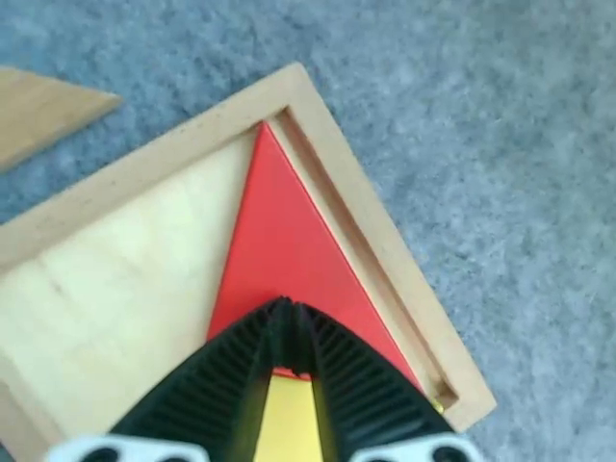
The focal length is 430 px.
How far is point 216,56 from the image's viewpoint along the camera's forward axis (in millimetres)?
122

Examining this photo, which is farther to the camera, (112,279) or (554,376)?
(554,376)

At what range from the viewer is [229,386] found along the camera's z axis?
0.089 m

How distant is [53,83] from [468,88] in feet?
0.376

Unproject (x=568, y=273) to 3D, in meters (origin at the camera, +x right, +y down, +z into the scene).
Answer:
(0.082, 0.014, 0.143)

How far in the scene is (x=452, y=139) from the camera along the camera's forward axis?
134 millimetres

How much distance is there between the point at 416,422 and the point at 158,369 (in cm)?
7.7

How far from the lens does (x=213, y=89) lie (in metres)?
0.122

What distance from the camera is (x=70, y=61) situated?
0.116 meters

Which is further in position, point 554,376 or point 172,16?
point 554,376

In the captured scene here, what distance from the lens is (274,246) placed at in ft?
0.401

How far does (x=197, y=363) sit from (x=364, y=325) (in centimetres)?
5.1

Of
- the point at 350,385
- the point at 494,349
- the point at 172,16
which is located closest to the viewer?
the point at 350,385

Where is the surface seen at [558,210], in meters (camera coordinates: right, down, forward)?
(0.077, -0.007, 0.141)

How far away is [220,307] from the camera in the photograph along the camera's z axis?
12.2 cm

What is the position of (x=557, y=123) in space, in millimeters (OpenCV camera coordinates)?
(76, -34, 139)

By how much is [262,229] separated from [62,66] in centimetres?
6.8

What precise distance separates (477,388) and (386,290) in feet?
0.136

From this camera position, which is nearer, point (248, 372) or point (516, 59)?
point (248, 372)

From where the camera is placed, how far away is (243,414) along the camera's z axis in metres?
0.084

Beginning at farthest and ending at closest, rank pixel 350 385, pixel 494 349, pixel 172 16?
pixel 494 349, pixel 172 16, pixel 350 385

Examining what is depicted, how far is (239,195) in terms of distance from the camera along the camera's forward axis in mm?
123

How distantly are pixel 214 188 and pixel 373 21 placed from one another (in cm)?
6.7
